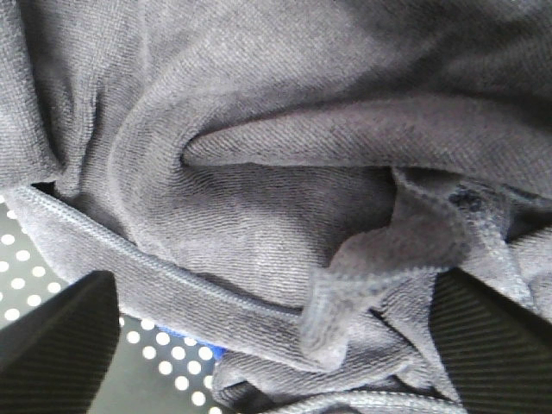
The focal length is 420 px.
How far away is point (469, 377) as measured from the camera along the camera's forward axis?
0.102 metres

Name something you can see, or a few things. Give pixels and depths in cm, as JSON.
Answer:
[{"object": "dark navy-charcoal terry towel", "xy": [260, 111], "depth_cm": 15.1}]

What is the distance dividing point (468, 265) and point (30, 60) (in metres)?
0.175

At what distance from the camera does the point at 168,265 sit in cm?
18.6

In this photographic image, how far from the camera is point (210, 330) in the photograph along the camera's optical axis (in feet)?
0.583

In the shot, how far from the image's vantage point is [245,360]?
0.580 feet

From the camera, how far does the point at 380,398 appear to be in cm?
16.8

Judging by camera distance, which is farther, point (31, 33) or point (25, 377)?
point (31, 33)

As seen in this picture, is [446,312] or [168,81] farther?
[168,81]

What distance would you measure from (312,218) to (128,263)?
82 millimetres

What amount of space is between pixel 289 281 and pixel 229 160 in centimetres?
5.9

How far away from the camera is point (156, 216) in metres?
0.172

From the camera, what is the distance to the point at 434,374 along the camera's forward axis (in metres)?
0.165

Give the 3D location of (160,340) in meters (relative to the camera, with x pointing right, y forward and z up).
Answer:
(-0.054, 0.203, -0.072)

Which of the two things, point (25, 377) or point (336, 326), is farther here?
point (336, 326)

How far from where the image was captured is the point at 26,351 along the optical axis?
0.257ft

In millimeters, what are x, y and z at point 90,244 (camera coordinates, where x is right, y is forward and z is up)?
(-79, 184, -24)
